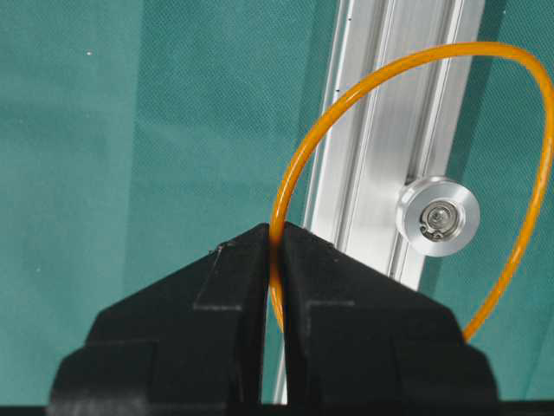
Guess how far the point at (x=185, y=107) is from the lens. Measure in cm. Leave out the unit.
27.9
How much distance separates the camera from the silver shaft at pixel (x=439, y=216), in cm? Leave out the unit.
23.4
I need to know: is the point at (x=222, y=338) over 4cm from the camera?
yes
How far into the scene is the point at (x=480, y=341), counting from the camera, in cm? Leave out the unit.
33.5
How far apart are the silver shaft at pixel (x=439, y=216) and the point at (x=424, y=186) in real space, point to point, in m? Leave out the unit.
0.015
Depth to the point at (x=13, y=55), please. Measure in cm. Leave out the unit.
26.6
